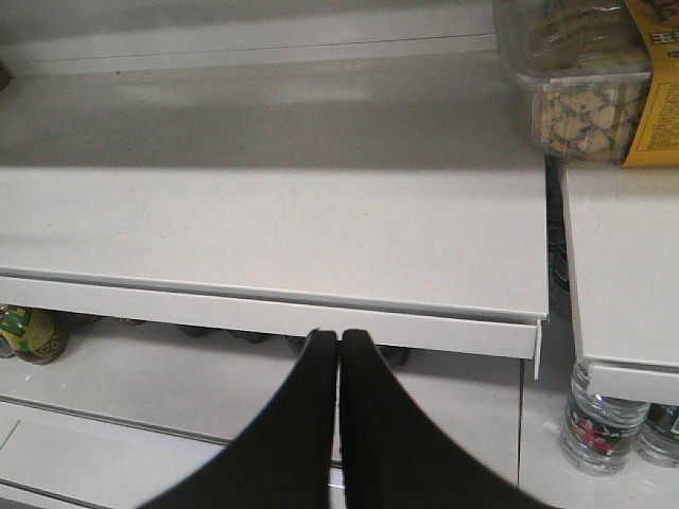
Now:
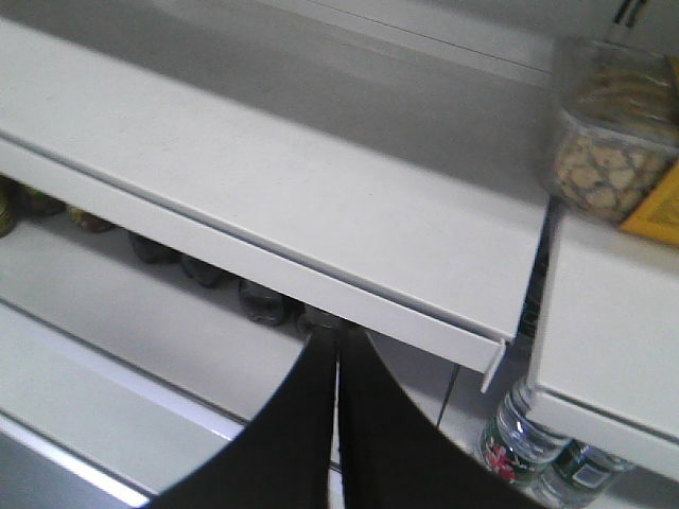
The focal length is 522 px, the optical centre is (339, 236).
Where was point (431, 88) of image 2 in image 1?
[396, 89]
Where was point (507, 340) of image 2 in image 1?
[543, 319]
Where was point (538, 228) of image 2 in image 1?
[542, 193]
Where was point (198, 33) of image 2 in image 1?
[166, 114]
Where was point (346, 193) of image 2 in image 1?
[342, 221]
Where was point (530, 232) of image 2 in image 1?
[535, 200]
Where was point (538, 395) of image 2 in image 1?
[591, 367]
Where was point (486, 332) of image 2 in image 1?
[518, 318]
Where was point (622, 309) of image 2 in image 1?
[648, 248]
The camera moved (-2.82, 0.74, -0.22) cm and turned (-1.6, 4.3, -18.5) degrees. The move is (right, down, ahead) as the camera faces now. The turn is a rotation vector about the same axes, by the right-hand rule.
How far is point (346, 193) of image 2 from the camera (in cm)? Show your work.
Match in image 1: (342, 221)
Lens distortion: small
Without the rotation = (342, 221) rotated by (1.6, -4.3, 18.5) degrees = (310, 202)
Shift in x = 310 - 346 = -36 px
Pixels from centre = 310 - 339 = -29 px
Depth = (focal length * move right - pixels from centre * move ahead) / shift = (522 * (-2.82) - (-29) * (-0.22)) / (-36) = (-1472.04 - 6.38) / (-36) = -1478.42 / (-36) = 41.1 cm
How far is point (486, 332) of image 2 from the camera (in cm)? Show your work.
Match in image 1: (518, 318)
Lens distortion: small
Without the rotation = (518, 318) rotated by (1.6, -4.3, 18.5) degrees = (443, 347)
Shift in x = 443 - 486 = -43 px
Pixels from centre = 443 - 339 = 104 px
Depth = (focal length * move right - pixels from centre * move ahead) / shift = (522 * (-2.82) - 104 * (-0.22)) / (-43) = (-1472.04 - (-22.88)) / (-43) = -1449.16 / (-43) = 33.7 cm
